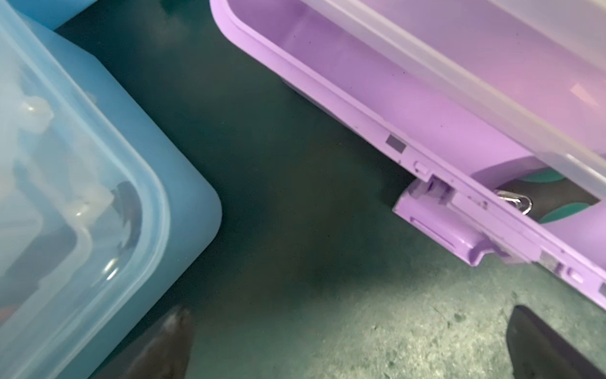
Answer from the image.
What's the distance from my viewpoint to the latch at (442, 233), in inches? Return JSON.
=> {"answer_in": 6}
What's the distance from my viewpoint to the point at (581, 236), in inches? Return JSON.
=> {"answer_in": 6}
What's the distance from my viewpoint to the point at (442, 321), in inches? Return JSON.
=> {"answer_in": 7}
What's the distance from my viewpoint to the point at (91, 247), in inches? Return JSON.
=> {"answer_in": 5}
What's the distance from my viewpoint to the point at (294, 119), in inches? Return JSON.
=> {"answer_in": 7}
What's the distance from my viewpoint to the point at (590, 327), in inches? Return JSON.
=> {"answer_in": 6}
How much is the distance from the latch at (442, 233) to the point at (148, 158), in inches? Return JSON.
=> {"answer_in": 5}
Let me know the depth of the point at (148, 158). Answer in inches. Return JSON.
=> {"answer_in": 5}
